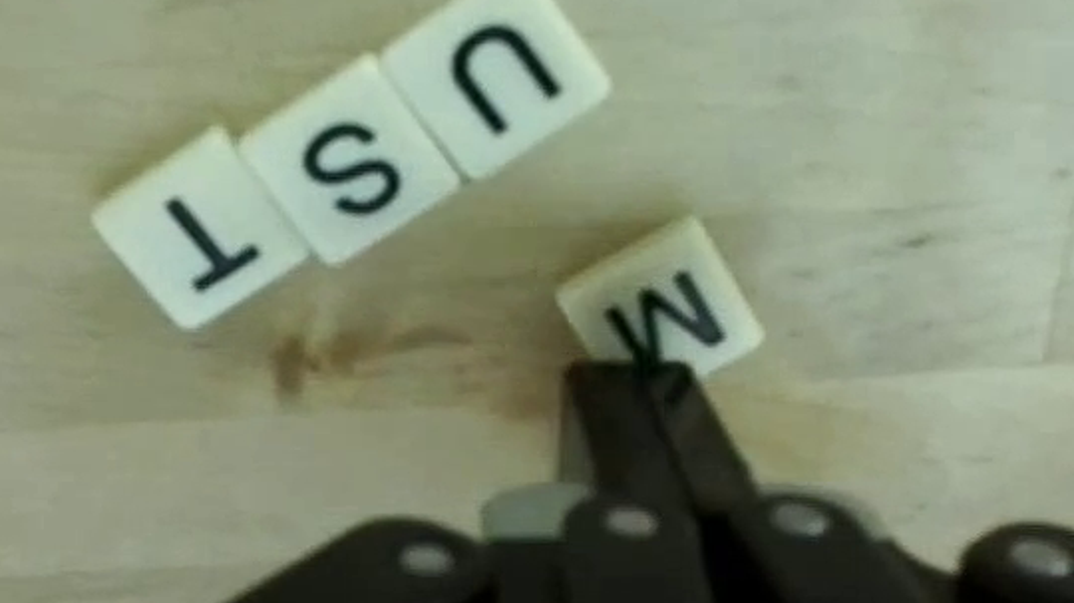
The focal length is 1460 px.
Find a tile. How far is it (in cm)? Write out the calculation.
Location: (191, 223)
Edges: (153, 168), (246, 300)
Size in pixels = sqrt((246 - 153)^2 + (300 - 168)^2) = 161 px
Physical size: about 1.9 cm
Distance = focal length * physical size / size in pixels = 1460 * 1.9 / 161 = 17.2 cm
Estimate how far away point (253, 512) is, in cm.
18.9
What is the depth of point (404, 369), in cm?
17.9
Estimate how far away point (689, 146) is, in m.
0.165
